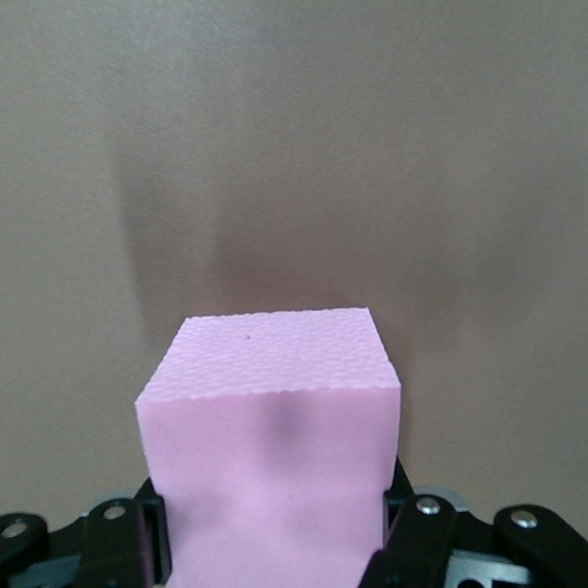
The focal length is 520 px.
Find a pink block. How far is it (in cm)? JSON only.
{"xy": [267, 411], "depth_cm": 11.4}
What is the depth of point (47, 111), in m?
0.153
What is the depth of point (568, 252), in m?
0.168
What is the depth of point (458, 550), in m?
0.101
